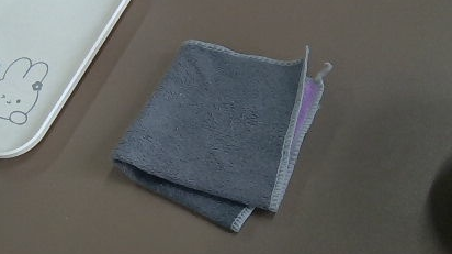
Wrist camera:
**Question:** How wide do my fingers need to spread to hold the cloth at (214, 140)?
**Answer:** 12.0 cm

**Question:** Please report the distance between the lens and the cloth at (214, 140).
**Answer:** 37.3 cm

